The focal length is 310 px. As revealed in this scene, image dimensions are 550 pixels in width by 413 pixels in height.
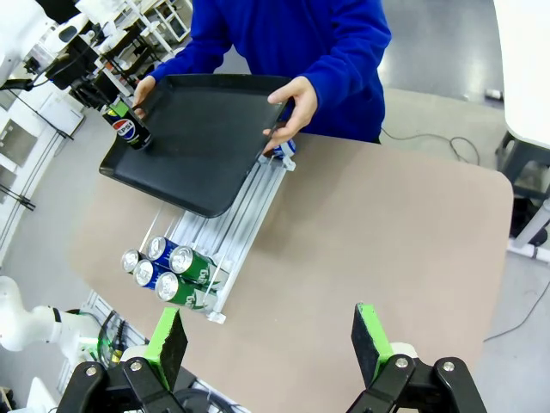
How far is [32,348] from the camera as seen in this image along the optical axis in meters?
2.050

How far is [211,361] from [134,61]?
282.3 cm

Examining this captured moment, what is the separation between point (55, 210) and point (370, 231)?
320.2 cm

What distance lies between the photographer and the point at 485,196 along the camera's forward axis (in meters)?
0.505

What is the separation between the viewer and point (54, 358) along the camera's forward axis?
1.903 m

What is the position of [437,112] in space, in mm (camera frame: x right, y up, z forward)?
(949, 595, 1603)

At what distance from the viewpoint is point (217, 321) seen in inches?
23.60

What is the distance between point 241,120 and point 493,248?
20.32 inches

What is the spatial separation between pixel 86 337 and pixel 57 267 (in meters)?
1.952

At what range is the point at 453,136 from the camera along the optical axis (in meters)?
1.506

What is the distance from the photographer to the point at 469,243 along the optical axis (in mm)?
486

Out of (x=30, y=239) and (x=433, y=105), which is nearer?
(x=433, y=105)

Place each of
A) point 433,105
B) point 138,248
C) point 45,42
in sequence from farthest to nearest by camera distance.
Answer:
point 433,105
point 138,248
point 45,42

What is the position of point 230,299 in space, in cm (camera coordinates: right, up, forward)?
(-9.1, -17.5, 62.0)

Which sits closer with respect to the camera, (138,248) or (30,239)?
(138,248)

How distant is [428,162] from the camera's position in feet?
1.900

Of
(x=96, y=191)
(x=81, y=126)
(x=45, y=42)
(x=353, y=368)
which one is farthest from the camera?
(x=81, y=126)

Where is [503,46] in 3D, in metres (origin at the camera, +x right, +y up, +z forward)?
(0.645, 0.473, 0.627)

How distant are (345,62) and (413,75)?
1.620 metres

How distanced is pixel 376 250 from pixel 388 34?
440mm

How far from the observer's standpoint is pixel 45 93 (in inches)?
116.28

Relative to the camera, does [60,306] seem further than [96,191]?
Yes

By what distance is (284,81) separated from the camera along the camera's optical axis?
525 mm
